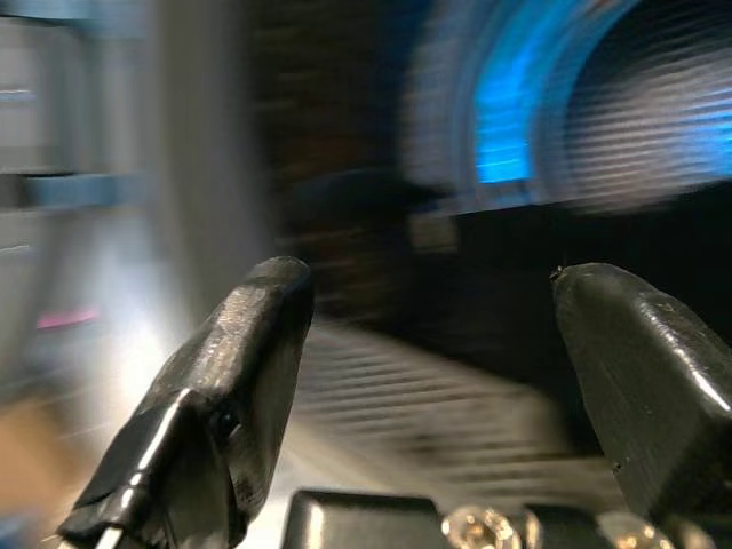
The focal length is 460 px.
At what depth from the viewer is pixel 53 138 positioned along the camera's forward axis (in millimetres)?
210

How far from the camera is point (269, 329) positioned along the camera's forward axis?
6.8cm

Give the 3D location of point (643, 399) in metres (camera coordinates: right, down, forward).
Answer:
(0.041, 0.019, 0.069)

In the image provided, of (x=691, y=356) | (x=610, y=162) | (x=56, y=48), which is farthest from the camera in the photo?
(x=610, y=162)

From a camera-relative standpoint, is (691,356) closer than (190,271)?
Yes

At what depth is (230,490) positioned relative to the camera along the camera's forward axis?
0.208 ft

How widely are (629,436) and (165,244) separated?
0.218 m

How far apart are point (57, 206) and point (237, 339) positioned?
19.8 centimetres

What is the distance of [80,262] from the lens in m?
0.232

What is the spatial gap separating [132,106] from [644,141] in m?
0.558

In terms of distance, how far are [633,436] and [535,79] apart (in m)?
0.637

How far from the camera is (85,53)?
0.215 metres

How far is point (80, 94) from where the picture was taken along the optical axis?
8.53 inches

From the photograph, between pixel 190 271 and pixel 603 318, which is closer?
pixel 603 318

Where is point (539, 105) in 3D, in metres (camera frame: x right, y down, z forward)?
(0.230, -0.218, 0.618)

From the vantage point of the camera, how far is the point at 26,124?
0.201m

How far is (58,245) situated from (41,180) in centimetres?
3.2

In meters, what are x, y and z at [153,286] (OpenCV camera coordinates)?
(-0.104, 0.009, 0.227)

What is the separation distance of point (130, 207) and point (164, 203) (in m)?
0.016

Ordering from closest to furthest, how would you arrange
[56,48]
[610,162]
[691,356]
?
1. [691,356]
2. [56,48]
3. [610,162]

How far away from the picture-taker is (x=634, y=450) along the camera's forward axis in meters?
0.071

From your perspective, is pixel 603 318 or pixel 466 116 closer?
pixel 603 318

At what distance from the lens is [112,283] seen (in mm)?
236
